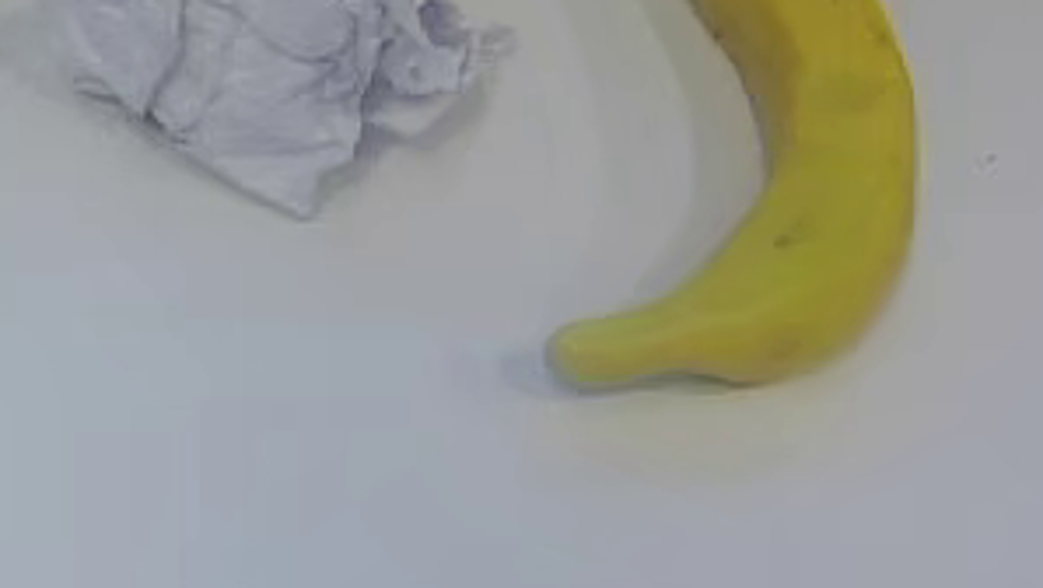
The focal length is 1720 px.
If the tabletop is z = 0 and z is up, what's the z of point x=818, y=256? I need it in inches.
1.4 inches
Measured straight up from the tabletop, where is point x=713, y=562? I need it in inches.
0.0 inches
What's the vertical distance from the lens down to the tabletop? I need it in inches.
13.3 inches
